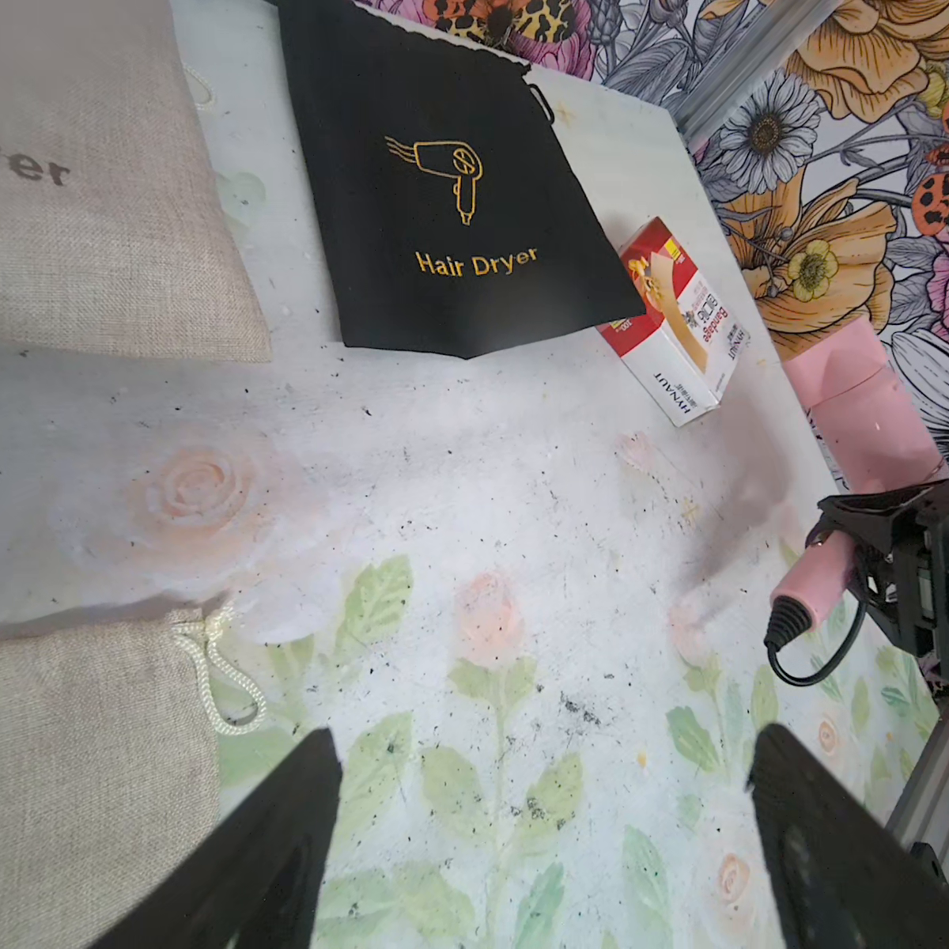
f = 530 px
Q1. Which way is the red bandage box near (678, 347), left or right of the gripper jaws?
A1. right

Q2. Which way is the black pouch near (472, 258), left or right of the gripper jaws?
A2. left

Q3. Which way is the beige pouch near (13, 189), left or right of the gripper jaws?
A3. left

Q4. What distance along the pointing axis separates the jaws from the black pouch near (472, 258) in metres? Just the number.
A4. 0.327

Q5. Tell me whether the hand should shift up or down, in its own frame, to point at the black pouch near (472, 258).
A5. up

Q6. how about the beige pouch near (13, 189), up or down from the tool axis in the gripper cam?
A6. up

